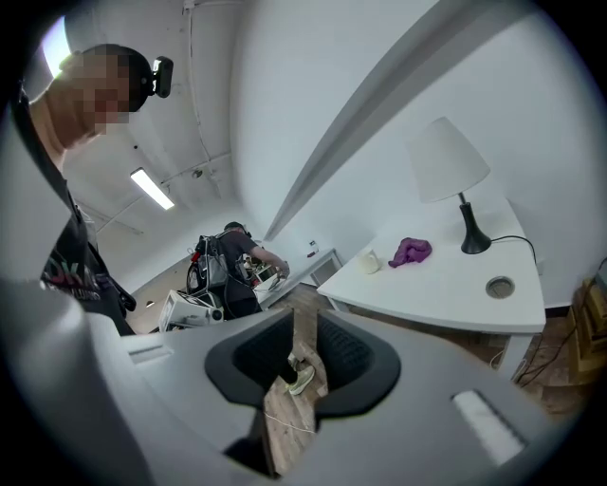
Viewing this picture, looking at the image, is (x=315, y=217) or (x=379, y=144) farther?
(x=315, y=217)

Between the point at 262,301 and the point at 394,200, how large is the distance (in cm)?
123.0

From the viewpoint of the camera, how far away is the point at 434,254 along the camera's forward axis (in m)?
0.387

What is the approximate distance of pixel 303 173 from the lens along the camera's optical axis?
3.577 ft

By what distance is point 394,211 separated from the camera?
2.526 feet

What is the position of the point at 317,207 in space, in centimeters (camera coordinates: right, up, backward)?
(11.0, 31.3, -138.0)

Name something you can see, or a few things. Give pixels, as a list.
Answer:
- lamp (450, 161)

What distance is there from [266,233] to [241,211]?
51.74 inches

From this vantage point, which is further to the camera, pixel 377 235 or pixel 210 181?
pixel 210 181

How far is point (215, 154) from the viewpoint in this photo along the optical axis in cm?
205.7

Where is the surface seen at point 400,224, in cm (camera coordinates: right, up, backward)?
(57.2, 9.0, -77.2)

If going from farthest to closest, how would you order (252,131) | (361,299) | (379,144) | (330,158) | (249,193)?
(249,193)
(252,131)
(330,158)
(379,144)
(361,299)

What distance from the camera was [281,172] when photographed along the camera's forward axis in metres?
1.272

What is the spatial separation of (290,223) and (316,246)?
0.571 metres

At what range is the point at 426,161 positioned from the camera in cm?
27.1

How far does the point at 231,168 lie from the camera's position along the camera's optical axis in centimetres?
265.9

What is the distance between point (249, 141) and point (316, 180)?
3.443 feet

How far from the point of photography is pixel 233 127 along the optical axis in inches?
64.00
